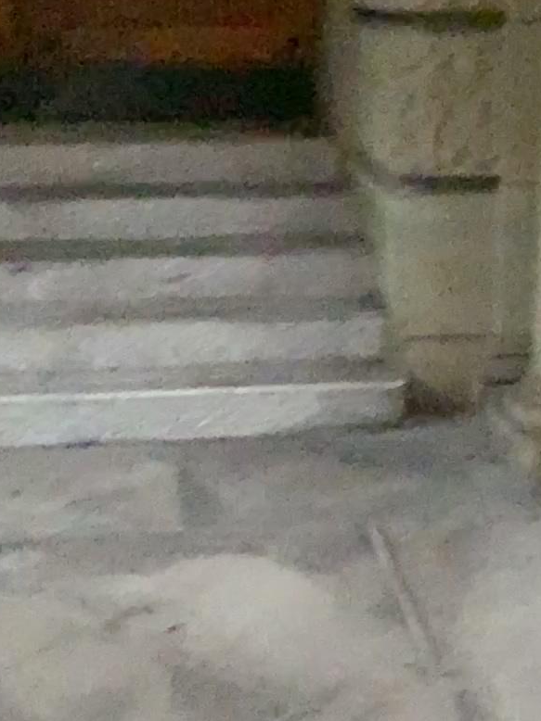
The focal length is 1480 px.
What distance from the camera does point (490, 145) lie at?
4.49 meters

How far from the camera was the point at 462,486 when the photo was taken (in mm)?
4263

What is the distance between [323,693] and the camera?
9.90 ft

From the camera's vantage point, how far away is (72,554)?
12.4 feet

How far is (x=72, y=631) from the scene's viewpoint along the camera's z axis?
3.34 metres

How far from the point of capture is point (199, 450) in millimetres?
4496

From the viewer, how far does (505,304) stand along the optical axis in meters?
4.53

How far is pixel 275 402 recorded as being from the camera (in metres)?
4.68

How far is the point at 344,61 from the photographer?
498cm
